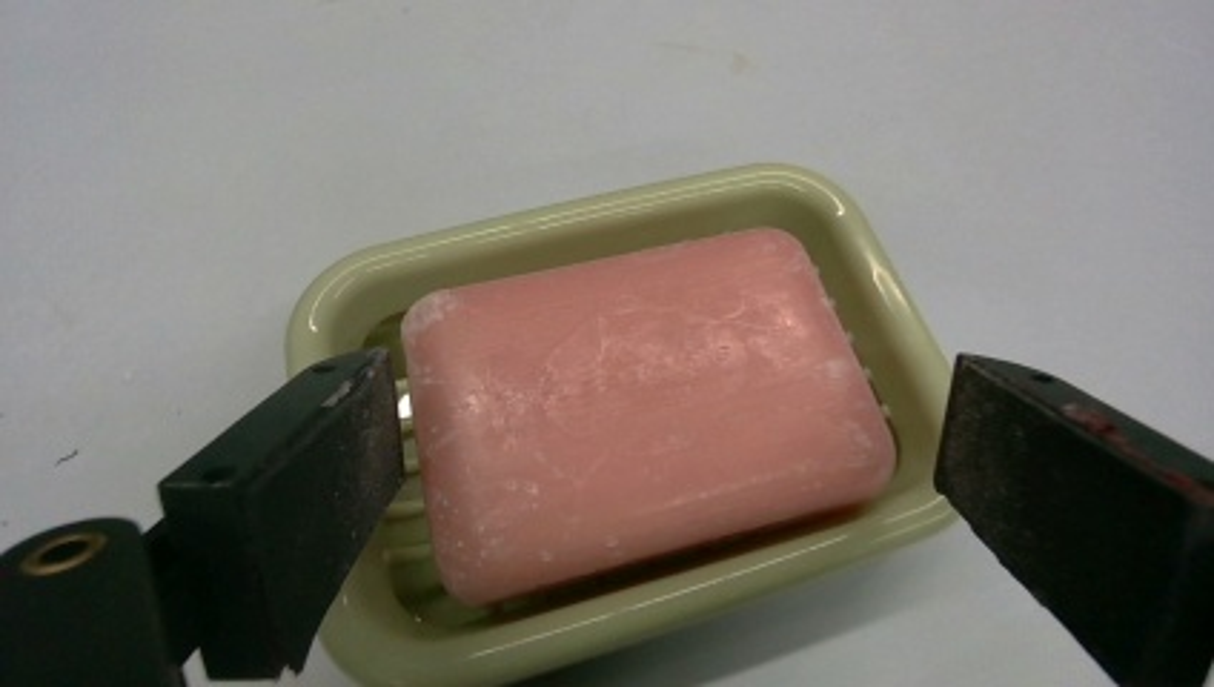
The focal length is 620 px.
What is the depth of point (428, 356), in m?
0.10
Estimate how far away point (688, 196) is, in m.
0.14
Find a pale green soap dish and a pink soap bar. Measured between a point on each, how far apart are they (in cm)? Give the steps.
Pale green soap dish: at (408, 636), depth ~ 9.8 cm
Pink soap bar: at (645, 410), depth ~ 10.1 cm
Offset across the image ~ 5.2 cm
Depth offset = 10.1 - 9.8 = 0.3 cm
Distance = sqrt(offset across the image**2 + depth offset**2) = sqrt(5.2**2 + 0.3**2) = 5.2 cm
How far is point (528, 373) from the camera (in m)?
0.10
